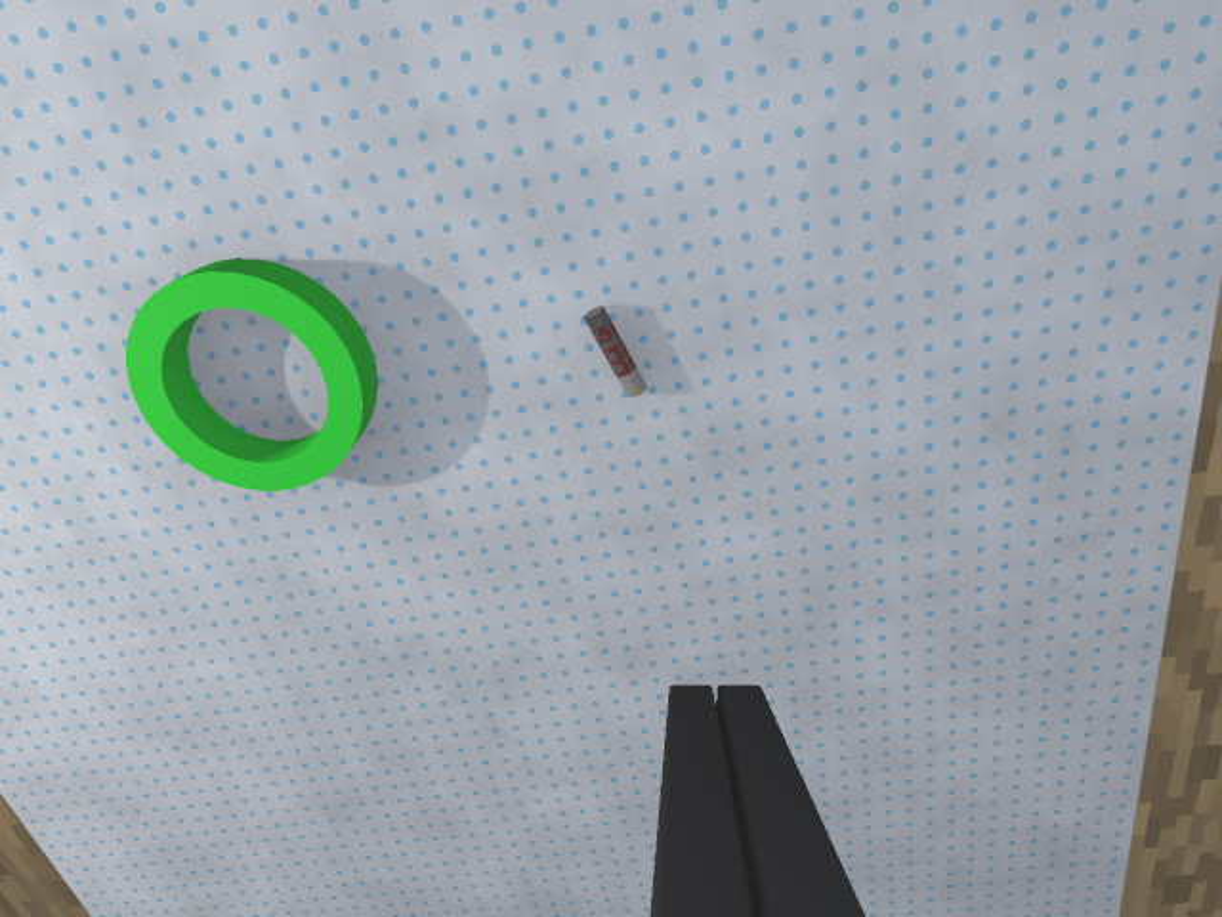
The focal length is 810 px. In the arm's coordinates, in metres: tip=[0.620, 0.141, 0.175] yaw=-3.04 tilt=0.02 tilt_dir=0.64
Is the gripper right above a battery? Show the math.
Battery: pixel (615, 352)
Going straight down, the gripper lands at: (670, 272)
Error right in the image ~ -0.025 m
Error up in the image ~ -0.035 m
Image right, in the arm's axes = (cos(yaw), sin(yaw)) = (cos(-3.04), sin(-3.04)) = (-0.995, -0.101)
Image up, in the arm's axes = (-sin(yaw), cos(yaw)) = (0.101, -0.995)
Move = error right * image right + error up * image up = -0.025 * (-0.995, -0.101) + (-0.035) * (0.101, -0.995) = (0.021, 0.037) m
New position = tip + move = (0.620, 0.141) + (0.021, 0.037) = (0.641, 0.178) m
Distance to move = sqrt(0.021**2 + 0.037**2) = 0.043 m
Lined up (within 0.02 m)? 0.043 >= 0.02, so no
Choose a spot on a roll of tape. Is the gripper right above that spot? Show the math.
Roll of tape: pixel (193, 415)
Going straight down, the gripper lands at: (670, 272)
Error right in the image ~ -0.228 m
Error up in the image ~ -0.064 m
Image right, in the arm's axes = (cos(yaw), sin(yaw)) = (cos(-3.04), sin(-3.04)) = (-0.995, -0.101)
Image up, in the arm's axes = (-sin(yaw), cos(yaw)) = (0.101, -0.995)
Move = error right * image right + error up * image up = -0.228 * (-0.995, -0.101) + (-0.064) * (0.101, -0.995) = (0.220, 0.087) m
New position = tip + move = (0.620, 0.141) + (0.220, 0.087) = (0.840, 0.228) m
Distance to move = sqrt(0.220**2 + 0.087**2) = 0.237 m
Lined up (within 0.02 m)? 0.237 >= 0.02, so no
